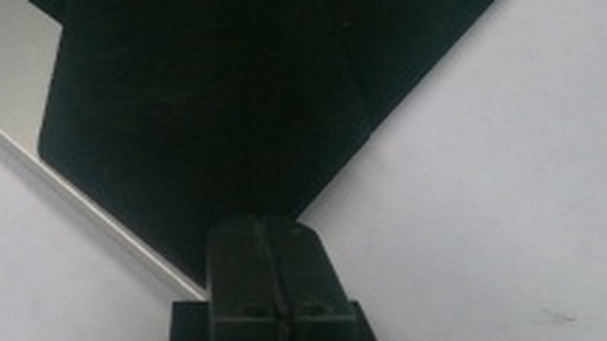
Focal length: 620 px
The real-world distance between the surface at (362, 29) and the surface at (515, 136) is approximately 4.3 centimetres.
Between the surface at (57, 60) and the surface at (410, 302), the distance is 9.2 centimetres.
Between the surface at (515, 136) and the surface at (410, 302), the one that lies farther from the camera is the surface at (515, 136).
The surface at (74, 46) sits 13.7 centimetres from the camera.
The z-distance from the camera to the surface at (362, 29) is 15.3 centimetres.
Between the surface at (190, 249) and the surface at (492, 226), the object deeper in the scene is the surface at (492, 226).
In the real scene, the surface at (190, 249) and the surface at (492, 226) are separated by 6.5 centimetres, point to point.
